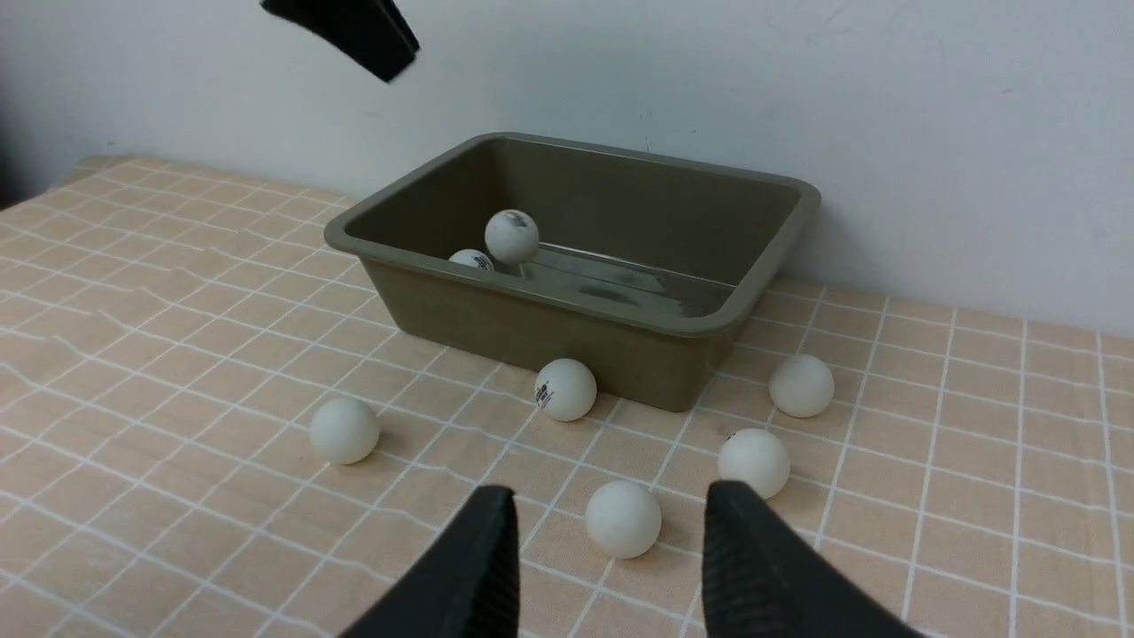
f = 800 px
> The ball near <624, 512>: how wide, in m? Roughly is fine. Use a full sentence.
Measured across, the ball near <624, 512> comes to 0.04m.
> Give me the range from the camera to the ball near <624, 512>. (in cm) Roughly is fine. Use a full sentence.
The ball near <624, 512> is at a depth of 41cm.
